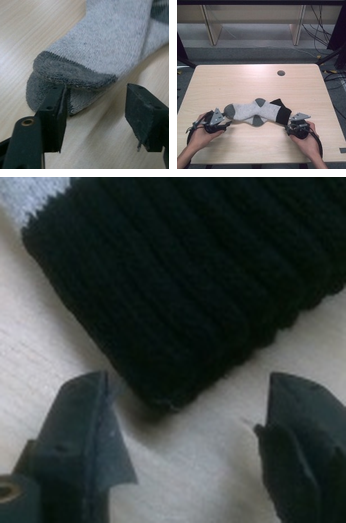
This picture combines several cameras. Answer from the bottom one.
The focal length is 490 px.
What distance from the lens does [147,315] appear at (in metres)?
0.112

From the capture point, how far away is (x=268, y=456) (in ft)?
0.332

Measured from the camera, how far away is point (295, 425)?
0.276 feet

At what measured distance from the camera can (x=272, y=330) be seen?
12.2 centimetres

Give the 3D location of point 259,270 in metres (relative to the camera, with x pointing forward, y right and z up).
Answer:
(0.113, 0.019, 0.018)

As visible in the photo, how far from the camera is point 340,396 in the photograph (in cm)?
12.8

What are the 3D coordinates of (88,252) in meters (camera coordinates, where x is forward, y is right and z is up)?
(0.117, -0.020, 0.023)

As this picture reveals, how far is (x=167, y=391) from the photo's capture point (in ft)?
0.364

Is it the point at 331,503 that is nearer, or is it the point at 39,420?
the point at 331,503

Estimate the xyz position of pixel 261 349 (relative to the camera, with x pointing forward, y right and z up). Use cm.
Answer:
(12.9, 2.3, 0.0)

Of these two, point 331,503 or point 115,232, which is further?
point 115,232

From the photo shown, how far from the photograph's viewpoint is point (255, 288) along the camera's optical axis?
0.371 feet

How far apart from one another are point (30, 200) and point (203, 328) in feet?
0.182

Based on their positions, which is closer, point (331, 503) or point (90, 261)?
point (331, 503)

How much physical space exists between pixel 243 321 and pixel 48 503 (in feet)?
0.205

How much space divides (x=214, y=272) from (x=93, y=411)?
5.0 cm

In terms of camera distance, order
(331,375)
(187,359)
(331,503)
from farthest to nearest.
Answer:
(331,375)
(187,359)
(331,503)

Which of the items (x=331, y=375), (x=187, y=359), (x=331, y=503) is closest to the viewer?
(x=331, y=503)

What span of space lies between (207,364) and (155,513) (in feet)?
0.118

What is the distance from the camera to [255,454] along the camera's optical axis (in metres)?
0.119

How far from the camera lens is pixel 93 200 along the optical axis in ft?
0.398

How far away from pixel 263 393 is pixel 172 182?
2.27 inches

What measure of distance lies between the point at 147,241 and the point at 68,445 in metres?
0.062
